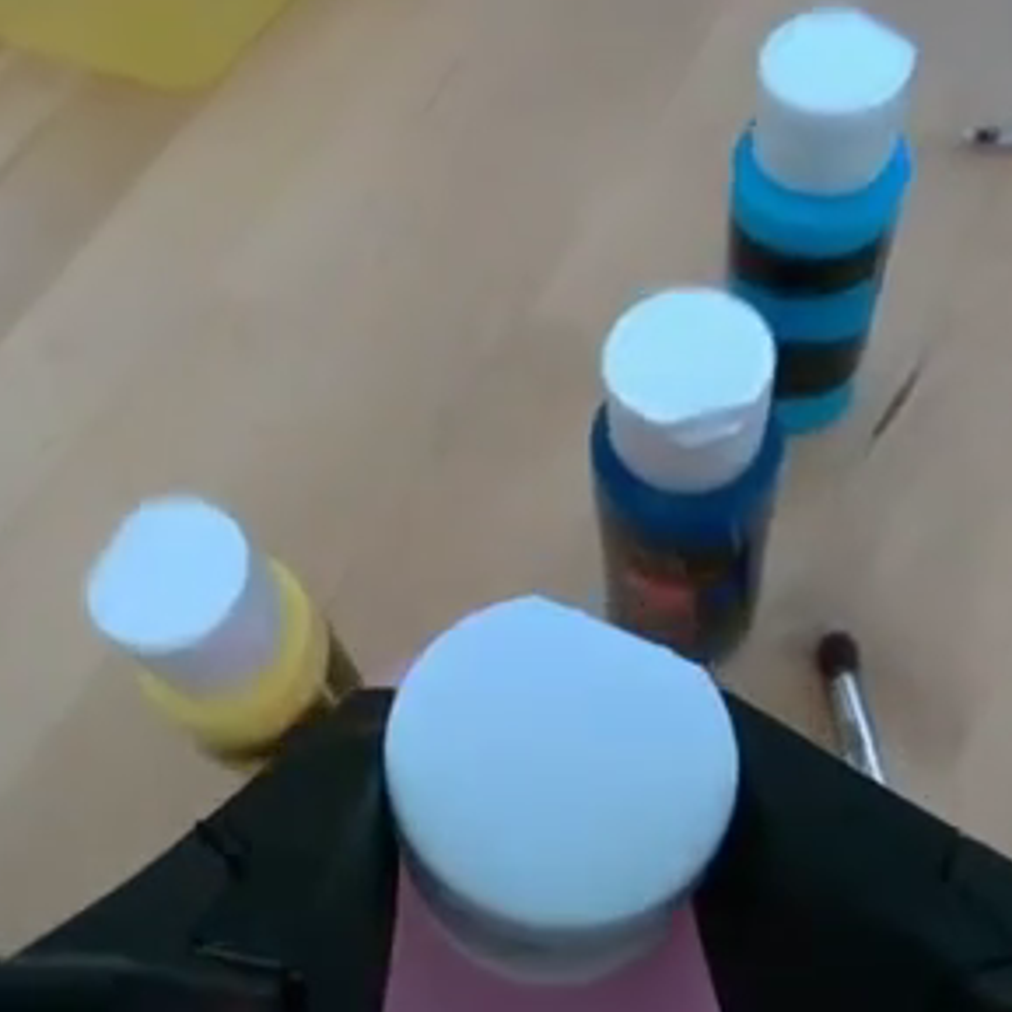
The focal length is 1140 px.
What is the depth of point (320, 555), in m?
0.288
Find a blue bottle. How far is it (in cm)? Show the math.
Position in the image: (821, 159)
Edge pixels: (734, 199), (890, 238)
Size in the image = sqrt((890 - 734)^2 + (238 - 199)^2) = 161 px
Real size ≈ 3.1 cm
Depth = focal length * real size / size in the image = 1140 * 3.1 / 161 = 22.0 cm
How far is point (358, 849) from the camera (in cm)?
7.7
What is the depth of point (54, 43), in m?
0.390
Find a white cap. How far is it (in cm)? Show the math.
Position in the image: (835, 61)
Edge pixels: (812, 190), (846, 7)
Size in the image = sqrt((846 - 812)^2 + (190 - 7)^2) = 186 px
Real size ≈ 3.2 cm
Depth = focal length * real size / size in the image = 1140 * 3.2 / 186 = 19.6 cm
